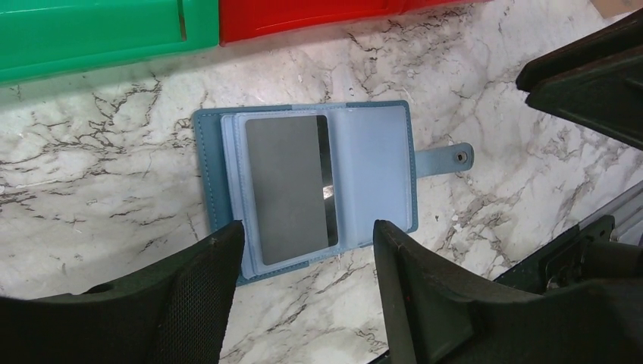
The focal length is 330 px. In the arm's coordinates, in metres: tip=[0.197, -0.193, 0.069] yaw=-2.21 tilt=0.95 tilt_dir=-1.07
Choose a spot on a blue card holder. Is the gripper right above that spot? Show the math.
Blue card holder: pixel (378, 164)
Going straight down, the gripper lands at: (266, 214)
Error right in the image ~ 0.086 m
Error up in the image ~ 0.030 m
Image right, in the arm's axes = (cos(yaw), sin(yaw)) = (cos(-2.21), sin(-2.21)) = (-0.597, -0.803)
Image up, in the arm's axes = (-sin(yaw), cos(yaw)) = (0.803, -0.597)
Move = error right * image right + error up * image up = 0.086 * (-0.597, -0.803) + 0.030 * (0.803, -0.597) = (-0.027, -0.087) m
New position = tip + move = (0.197, -0.193) + (-0.027, -0.087) = (0.170, -0.280) m
Length of the move = sqrt((-0.027)**2 + (-0.087)**2) = 0.091 m
Lined up (within 0.02 m)? 0.091 >= 0.02, so no
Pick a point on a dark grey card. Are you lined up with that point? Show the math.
Dark grey card: pixel (284, 151)
Going straight down, the gripper lands at: (266, 214)
Error right in the image ~ 0.011 m
Error up in the image ~ 0.037 m
Image right, in the arm's axes = (cos(yaw), sin(yaw)) = (cos(-2.21), sin(-2.21)) = (-0.597, -0.803)
Image up, in the arm's axes = (-sin(yaw), cos(yaw)) = (0.803, -0.597)
Move = error right * image right + error up * image up = 0.011 * (-0.597, -0.803) + 0.037 * (0.803, -0.597) = (0.023, -0.031) m
New position = tip + move = (0.197, -0.193) + (0.023, -0.031) = (0.220, -0.224) m
Length of the move = sqrt(0.023**2 + (-0.031)**2) = 0.039 m
Lined up (within 0.02 m)? 0.039 >= 0.02, so no
